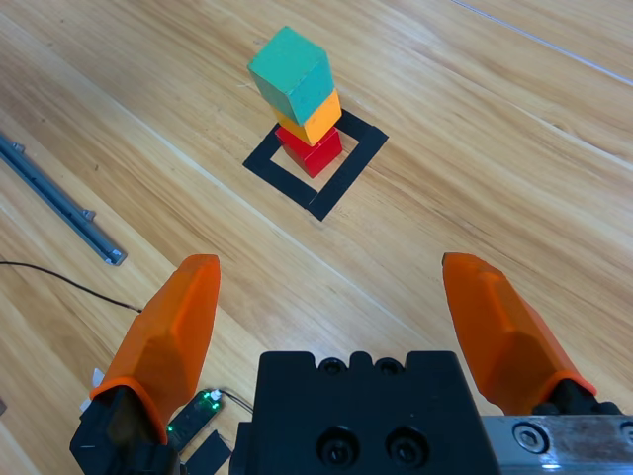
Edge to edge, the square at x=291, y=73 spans 5.5 cm.
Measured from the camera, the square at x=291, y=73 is 25.8 cm away.
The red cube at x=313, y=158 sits 34.0 cm from the camera.
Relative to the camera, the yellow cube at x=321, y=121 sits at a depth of 30.8 cm.
